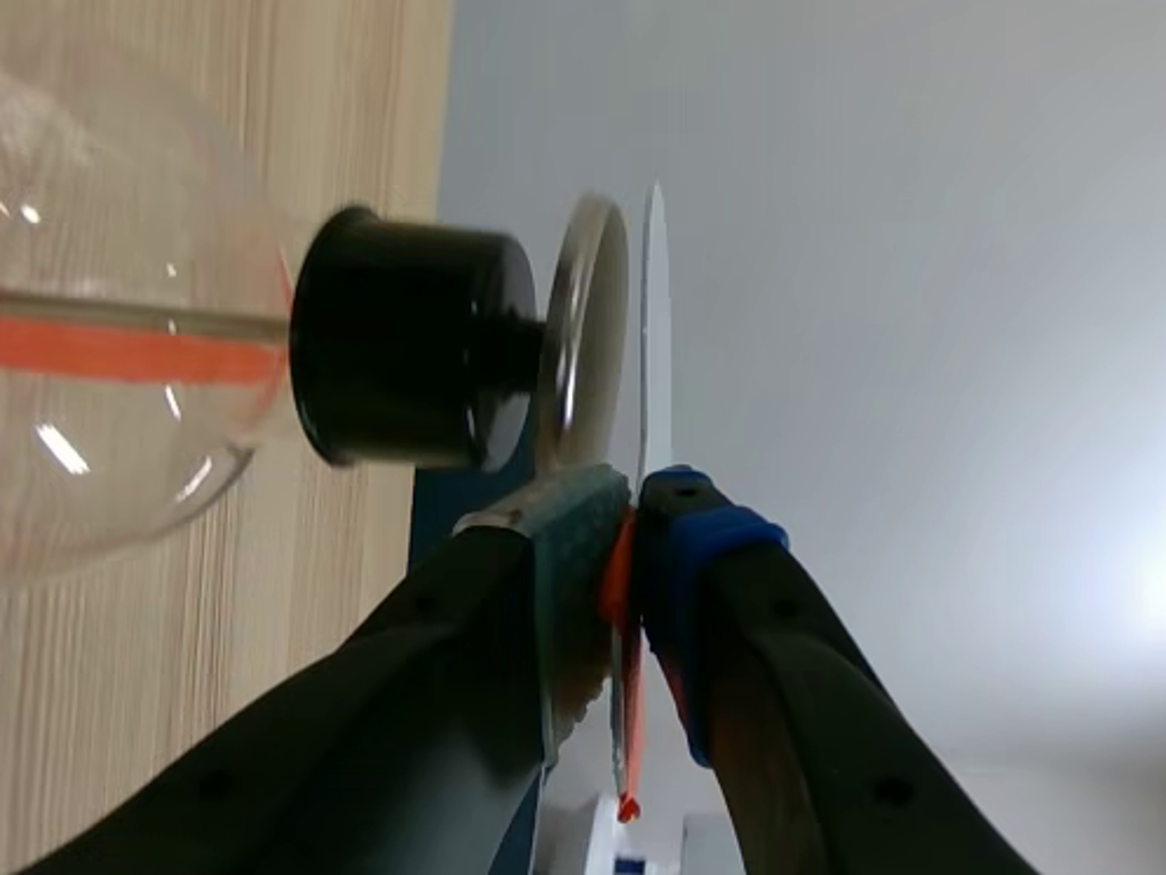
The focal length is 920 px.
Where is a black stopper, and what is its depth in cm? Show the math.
Pixel: (416, 338)
Edge pixels: (392, 457), (437, 225)
Size in the image = √((437 − 392)² + (457 − 225)²) = 236 px
True size ≈ 3.4 cm
Depth = focal length × true size / size in the image = 920 × 3.4 / 236 = 13.3 cm
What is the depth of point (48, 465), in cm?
23.4
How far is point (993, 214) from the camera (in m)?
1.067
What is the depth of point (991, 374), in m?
1.284
